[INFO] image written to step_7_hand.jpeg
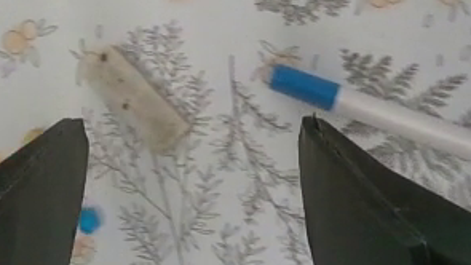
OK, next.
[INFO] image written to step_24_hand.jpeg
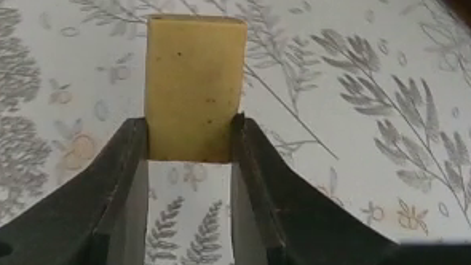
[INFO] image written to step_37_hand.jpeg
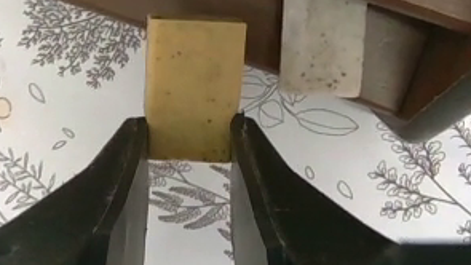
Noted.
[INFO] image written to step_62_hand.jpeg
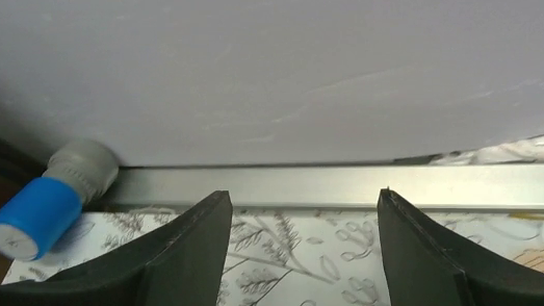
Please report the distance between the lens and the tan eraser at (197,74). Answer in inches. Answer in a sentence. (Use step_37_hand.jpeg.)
It's 5.6 in away.
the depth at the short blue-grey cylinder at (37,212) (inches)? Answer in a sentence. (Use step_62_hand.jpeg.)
I'd say 7.4 in.
